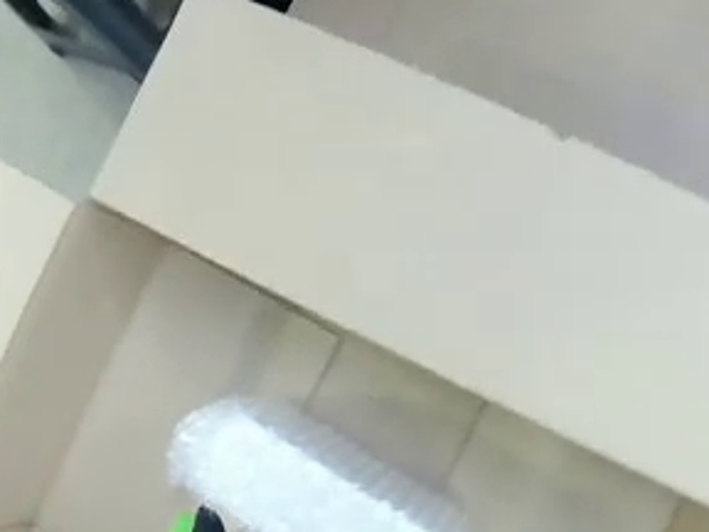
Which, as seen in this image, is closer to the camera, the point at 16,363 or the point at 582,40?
the point at 16,363

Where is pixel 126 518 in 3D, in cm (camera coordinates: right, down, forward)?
(-14.2, 15.4, 52.3)

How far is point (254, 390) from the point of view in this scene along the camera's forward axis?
515 millimetres

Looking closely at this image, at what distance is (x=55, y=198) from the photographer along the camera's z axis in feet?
1.445

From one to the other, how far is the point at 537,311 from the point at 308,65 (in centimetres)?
15.7

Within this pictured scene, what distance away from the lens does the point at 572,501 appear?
18.53 inches

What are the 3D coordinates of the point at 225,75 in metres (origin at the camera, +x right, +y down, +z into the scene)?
(-0.063, -0.092, 0.424)

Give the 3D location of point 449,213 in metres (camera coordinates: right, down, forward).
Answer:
(0.042, -0.024, 0.395)

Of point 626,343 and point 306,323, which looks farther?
point 306,323

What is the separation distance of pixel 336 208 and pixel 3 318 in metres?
0.186

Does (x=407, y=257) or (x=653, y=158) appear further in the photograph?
(x=653, y=158)

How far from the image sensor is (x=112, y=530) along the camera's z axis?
52.5 centimetres

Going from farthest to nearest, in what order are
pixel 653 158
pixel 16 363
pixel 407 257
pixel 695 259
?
pixel 653 158 > pixel 16 363 > pixel 407 257 > pixel 695 259

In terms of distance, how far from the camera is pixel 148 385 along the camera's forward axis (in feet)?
1.734

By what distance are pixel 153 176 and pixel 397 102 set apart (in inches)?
4.89

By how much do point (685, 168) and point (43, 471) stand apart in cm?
42.5

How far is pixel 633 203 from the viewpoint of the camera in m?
0.377

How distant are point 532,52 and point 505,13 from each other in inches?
1.18

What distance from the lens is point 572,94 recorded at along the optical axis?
498mm

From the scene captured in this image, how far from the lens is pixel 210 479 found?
1.421 ft

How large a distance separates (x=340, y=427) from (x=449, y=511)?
0.255 ft

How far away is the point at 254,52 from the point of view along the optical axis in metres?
0.422

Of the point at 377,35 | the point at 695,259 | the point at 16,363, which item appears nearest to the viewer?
the point at 695,259
